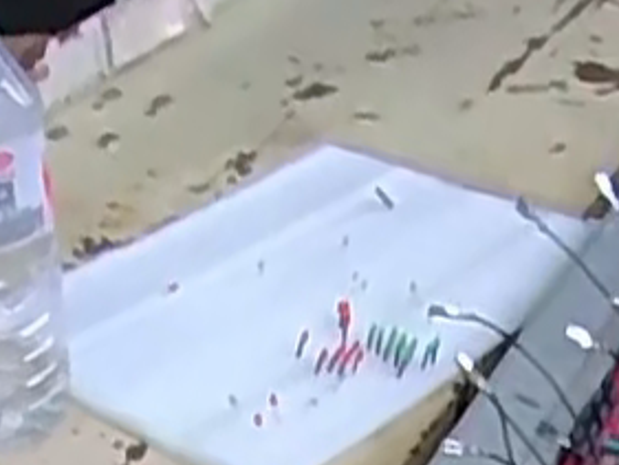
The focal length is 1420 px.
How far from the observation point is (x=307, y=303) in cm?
75.4

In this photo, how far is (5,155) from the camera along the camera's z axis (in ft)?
1.900

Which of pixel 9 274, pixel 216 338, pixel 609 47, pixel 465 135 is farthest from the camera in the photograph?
pixel 609 47

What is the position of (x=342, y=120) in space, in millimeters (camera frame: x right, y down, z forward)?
(22, -76, 971)

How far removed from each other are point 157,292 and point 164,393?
73 mm

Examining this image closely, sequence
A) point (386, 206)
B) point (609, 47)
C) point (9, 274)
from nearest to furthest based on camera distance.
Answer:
point (9, 274), point (386, 206), point (609, 47)

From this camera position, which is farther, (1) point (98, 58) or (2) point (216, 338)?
(1) point (98, 58)

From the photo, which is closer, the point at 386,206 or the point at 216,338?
the point at 216,338

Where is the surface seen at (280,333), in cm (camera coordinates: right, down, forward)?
(-1.5, 5.2, 72.5)

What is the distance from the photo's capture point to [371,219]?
32.64 inches

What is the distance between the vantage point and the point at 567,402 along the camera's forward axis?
0.613 meters

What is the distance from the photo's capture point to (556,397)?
61.4 cm

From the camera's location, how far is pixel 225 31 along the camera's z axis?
112.9 cm

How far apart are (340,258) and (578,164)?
0.859ft

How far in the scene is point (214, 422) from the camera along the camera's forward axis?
667 millimetres

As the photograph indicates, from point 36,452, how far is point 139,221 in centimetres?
24.0

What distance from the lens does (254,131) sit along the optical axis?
100.7 cm

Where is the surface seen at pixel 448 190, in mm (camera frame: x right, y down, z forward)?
(84, -25, 863)

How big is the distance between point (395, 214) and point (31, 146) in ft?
0.949

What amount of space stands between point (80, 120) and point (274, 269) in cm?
25.8

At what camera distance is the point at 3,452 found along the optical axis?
657 mm

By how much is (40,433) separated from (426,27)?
0.535 m

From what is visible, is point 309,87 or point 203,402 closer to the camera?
point 203,402
